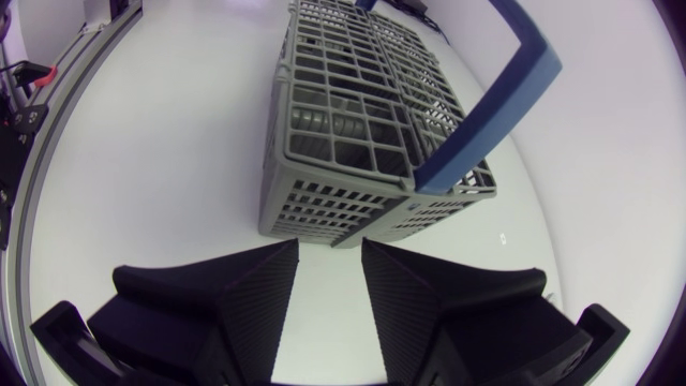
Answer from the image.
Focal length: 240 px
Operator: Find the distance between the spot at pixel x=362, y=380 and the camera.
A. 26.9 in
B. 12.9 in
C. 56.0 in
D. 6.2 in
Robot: D
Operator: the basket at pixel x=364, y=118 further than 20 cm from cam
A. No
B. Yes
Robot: A
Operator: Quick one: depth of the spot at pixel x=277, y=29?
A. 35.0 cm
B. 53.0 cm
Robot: A
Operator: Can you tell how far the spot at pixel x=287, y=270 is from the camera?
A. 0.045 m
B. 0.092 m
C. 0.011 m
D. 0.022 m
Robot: B
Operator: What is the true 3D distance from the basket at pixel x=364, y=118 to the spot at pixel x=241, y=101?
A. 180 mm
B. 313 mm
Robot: A
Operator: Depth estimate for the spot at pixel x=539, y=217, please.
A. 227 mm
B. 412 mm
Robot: B
